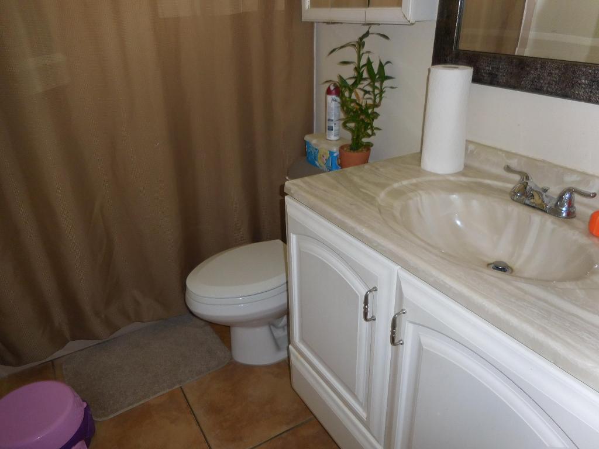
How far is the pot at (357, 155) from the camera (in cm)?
160.6
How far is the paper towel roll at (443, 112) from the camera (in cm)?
121.7
